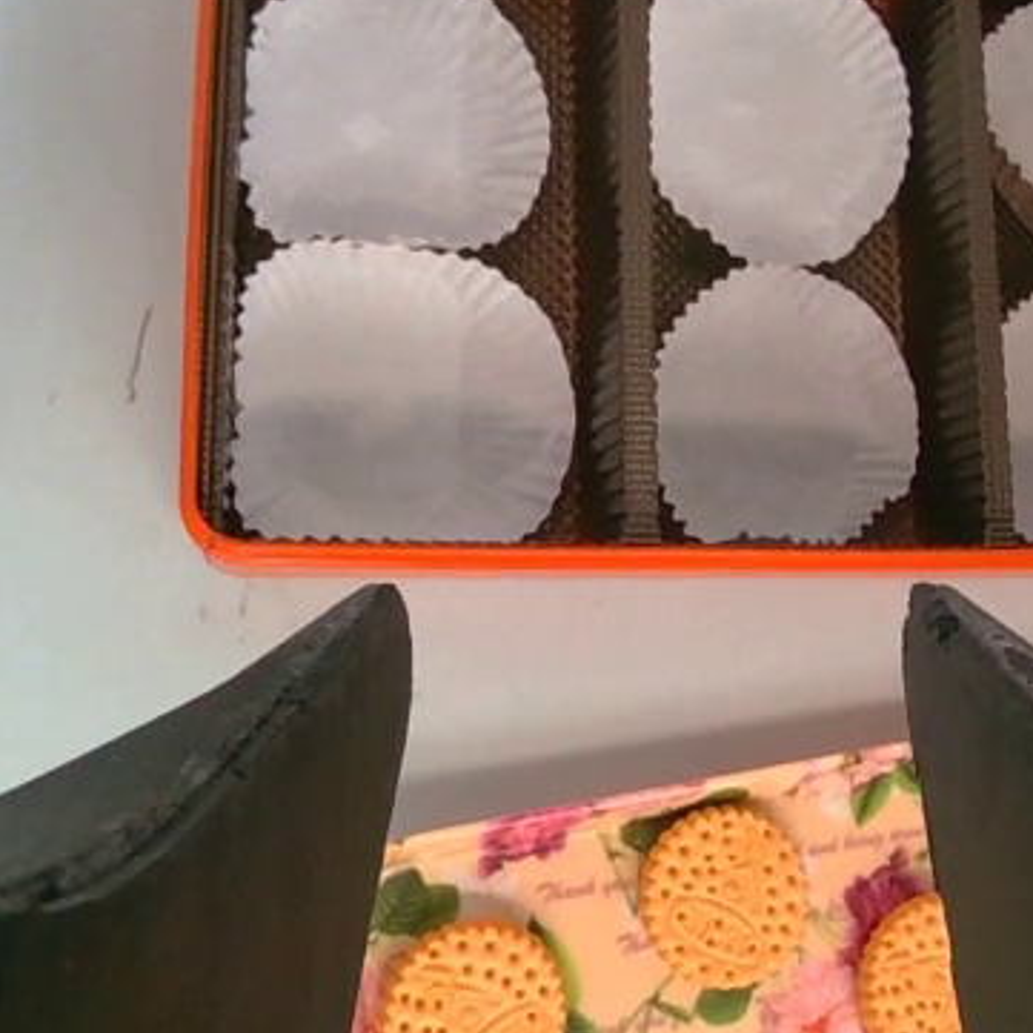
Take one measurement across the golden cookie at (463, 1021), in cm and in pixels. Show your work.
True size ≈ 4.6 cm
Opposite edges: (379, 1021), (562, 1021)
Apparent size = 562 - 379 = 183 px
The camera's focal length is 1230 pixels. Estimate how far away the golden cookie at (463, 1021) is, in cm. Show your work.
Distance = focal length × true size / apparent size = 1230 × 4.6 / 183 = 30.9 cm
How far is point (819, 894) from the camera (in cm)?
35.0
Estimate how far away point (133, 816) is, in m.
0.08
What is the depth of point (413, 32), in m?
0.34
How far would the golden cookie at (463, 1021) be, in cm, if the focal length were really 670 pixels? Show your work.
Distance = focal length × true size / apparent size = 670 × 4.6 / 183 = 16.8 cm
